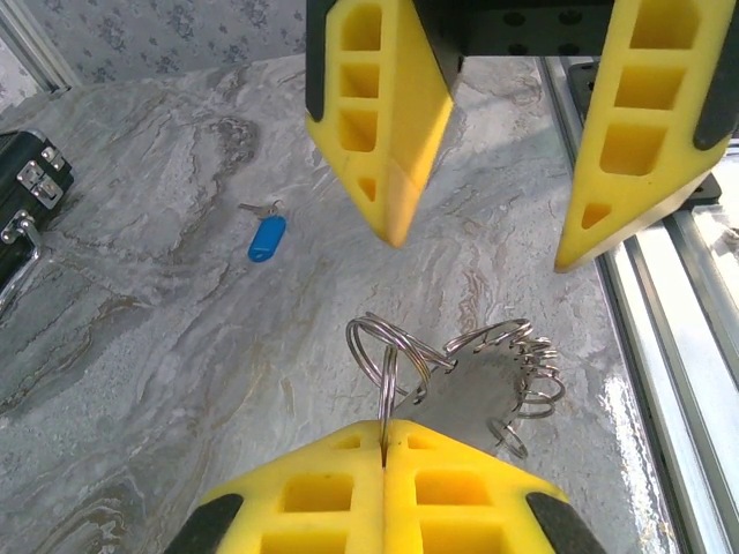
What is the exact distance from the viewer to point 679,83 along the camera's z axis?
87 millimetres

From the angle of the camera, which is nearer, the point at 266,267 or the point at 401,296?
the point at 401,296

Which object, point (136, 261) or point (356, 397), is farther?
point (136, 261)

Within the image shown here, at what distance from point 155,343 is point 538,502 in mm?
317

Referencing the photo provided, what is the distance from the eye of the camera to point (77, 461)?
27.4cm

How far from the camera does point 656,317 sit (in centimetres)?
26.7

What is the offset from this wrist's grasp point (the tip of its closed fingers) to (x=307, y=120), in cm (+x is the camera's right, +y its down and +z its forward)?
(-1.9, -7.6, 2.5)

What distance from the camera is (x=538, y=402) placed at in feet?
0.79

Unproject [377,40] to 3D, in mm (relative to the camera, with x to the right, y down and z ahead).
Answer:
(0, -61, 116)

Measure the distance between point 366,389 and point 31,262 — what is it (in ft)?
1.10

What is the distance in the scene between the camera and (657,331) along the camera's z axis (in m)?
0.26

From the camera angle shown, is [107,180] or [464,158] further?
[107,180]

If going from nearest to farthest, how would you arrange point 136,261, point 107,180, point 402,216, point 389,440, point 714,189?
point 389,440 → point 402,216 → point 714,189 → point 136,261 → point 107,180

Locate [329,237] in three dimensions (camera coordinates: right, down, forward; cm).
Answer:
(-3.6, -3.2, 35.8)

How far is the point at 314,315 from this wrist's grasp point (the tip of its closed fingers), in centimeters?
22.4

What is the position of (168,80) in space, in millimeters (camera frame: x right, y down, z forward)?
(-279, -266, 604)

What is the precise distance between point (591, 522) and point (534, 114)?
33.5cm

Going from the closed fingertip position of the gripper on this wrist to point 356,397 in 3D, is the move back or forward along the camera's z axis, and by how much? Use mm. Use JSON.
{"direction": "forward", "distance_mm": 176}

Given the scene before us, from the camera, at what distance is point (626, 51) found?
8.7 cm

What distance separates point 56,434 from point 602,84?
350 millimetres

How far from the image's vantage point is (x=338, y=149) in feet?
0.38

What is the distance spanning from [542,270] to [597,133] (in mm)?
222

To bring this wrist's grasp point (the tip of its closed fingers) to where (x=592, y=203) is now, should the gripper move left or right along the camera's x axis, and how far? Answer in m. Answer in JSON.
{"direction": "right", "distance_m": 0.044}

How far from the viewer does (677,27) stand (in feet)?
0.29

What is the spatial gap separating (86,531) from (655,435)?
1.010 feet

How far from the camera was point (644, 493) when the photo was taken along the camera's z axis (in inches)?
8.33

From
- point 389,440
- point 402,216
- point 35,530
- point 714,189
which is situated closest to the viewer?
point 389,440
